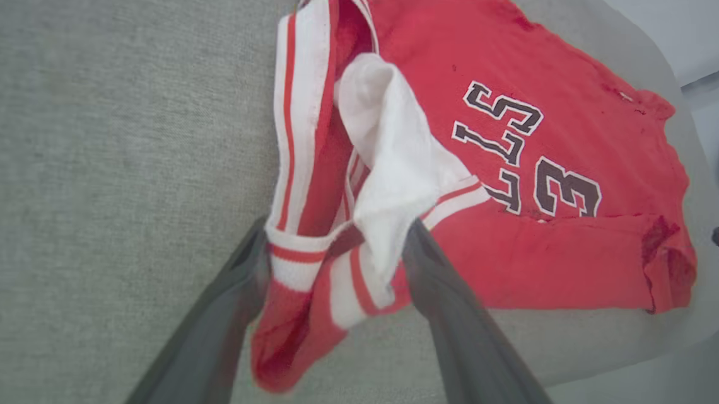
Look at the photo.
Does the camera see the point at (62, 329) from a shorter distance than the point at (557, 113)? True or false? true
Camera distance of the point at (159, 208)? approx. 132 mm
Quick one: depth of the point at (612, 340)? approx. 263 mm
Based on this photo, what's the distance between the point at (159, 208) and the point at (486, 217)? approx. 178 mm
Which of the point at (246, 47) and the point at (116, 117) is the camera farther from? the point at (246, 47)
Give me the direct distance from the point at (612, 340) to the point at (62, 329). approx. 372 mm
What's the distance to the point at (486, 217) from the camera position? approx. 195 mm
